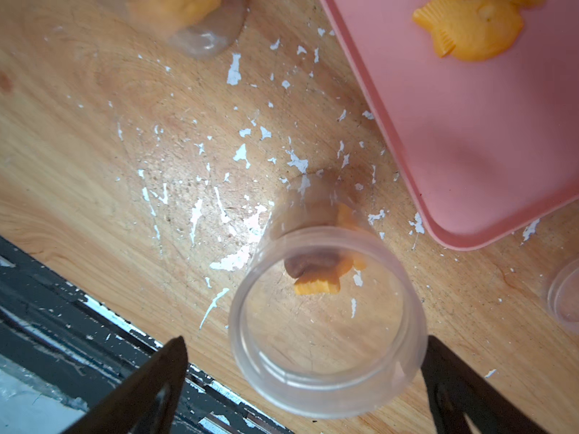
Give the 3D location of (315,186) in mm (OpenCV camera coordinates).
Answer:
(20, -22, 186)

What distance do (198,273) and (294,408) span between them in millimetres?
156

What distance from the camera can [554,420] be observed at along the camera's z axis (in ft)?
0.759

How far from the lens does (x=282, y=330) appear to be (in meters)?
0.229

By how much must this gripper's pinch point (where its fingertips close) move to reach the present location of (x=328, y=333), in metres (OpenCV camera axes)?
(0.030, 0.052, 0.129)

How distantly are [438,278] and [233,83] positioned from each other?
0.720ft

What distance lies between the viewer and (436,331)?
0.216 meters

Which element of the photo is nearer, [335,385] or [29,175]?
[335,385]

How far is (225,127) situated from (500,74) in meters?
0.195

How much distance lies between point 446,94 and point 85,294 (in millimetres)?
341

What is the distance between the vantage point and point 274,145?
0.605 ft

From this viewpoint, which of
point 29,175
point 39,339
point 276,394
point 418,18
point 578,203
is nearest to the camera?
point 276,394

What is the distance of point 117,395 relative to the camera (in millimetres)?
70

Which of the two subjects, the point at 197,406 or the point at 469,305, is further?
the point at 197,406

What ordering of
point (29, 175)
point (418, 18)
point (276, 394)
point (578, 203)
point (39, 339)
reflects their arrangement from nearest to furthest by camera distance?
point (276, 394) → point (418, 18) → point (578, 203) → point (29, 175) → point (39, 339)

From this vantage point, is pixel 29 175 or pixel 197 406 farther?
pixel 197 406

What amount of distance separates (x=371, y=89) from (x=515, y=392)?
29.8cm

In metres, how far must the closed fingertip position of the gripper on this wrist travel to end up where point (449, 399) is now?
0.051

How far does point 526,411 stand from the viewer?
23.1 centimetres

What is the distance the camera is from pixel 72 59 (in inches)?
7.14

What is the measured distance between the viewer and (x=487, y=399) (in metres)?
0.063

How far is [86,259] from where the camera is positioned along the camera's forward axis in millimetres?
226

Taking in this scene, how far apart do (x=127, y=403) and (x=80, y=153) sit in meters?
0.201

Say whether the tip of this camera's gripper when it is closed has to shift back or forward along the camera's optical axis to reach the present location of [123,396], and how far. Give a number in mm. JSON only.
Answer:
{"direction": "back", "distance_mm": 27}

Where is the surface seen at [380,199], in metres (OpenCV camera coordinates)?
(0.072, -0.013, 0.188)

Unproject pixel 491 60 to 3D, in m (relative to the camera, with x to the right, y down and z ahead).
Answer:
(0.136, -0.098, 0.153)

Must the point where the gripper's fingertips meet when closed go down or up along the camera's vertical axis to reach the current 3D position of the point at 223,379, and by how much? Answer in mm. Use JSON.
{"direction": "down", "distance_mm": 103}
